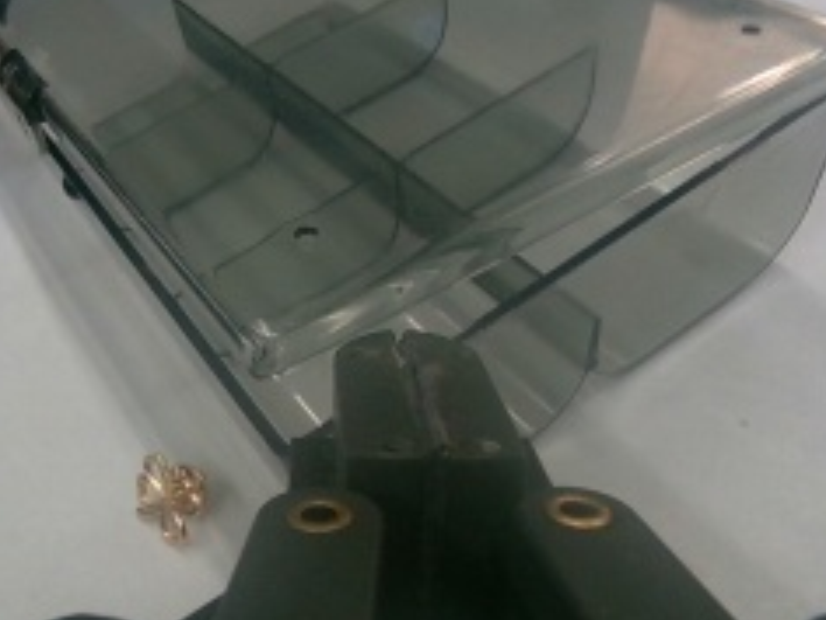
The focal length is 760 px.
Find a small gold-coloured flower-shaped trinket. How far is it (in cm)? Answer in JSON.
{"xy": [173, 495], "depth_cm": 15.2}
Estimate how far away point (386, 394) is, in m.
0.093
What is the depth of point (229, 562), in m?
0.148
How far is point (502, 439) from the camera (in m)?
0.082
